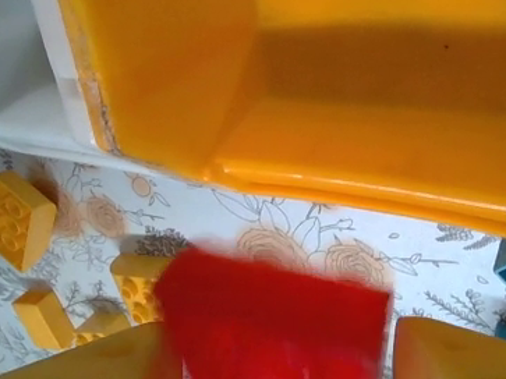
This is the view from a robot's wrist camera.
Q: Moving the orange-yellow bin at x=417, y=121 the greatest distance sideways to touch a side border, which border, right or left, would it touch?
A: left
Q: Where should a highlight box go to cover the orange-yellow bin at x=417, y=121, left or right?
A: right
